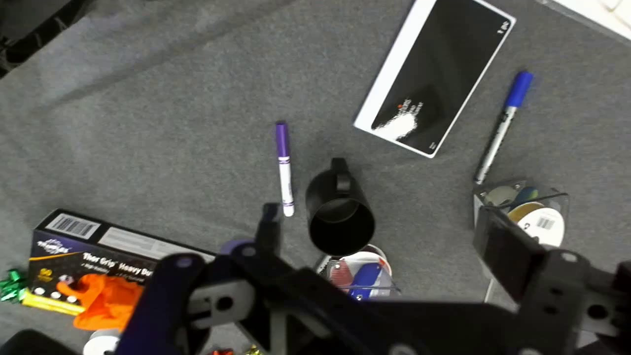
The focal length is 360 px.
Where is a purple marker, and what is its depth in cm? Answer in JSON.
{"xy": [284, 167], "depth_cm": 51.0}
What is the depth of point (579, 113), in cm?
51.2
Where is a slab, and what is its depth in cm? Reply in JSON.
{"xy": [441, 74], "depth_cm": 46.3}
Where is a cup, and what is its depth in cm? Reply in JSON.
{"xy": [331, 197], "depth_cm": 44.1}
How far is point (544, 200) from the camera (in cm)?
46.7
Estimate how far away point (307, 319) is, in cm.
8.4
